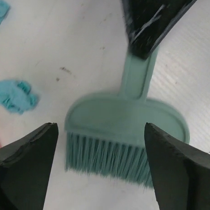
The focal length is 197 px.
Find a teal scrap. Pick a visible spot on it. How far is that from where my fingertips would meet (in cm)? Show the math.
Where the fingertips would meet: at (102, 131), depth ≈ 14.9 cm
Teal scrap: at (15, 95), depth ≈ 25.1 cm
Forward = object depth - fingertip depth = 25.1 - 14.9 = 10.2 cm
Right of the fingertips ≈ -11.4 cm
Down from the fingertips ≈ -3.3 cm
Total distance = √(forward² + right² + down²) = √(10.2² + (-11.4)² + (-3.3)²) = 15.6 cm
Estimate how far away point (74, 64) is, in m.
0.254
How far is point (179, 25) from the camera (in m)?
0.229
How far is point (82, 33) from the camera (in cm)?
25.0
